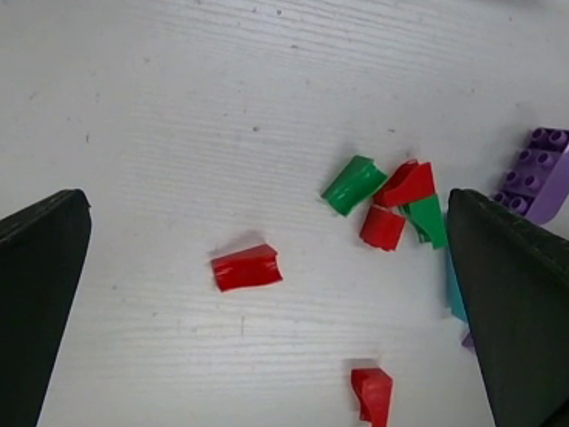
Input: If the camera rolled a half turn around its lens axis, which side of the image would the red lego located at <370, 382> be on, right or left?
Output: left
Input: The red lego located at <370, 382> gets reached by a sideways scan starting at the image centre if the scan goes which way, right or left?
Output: right
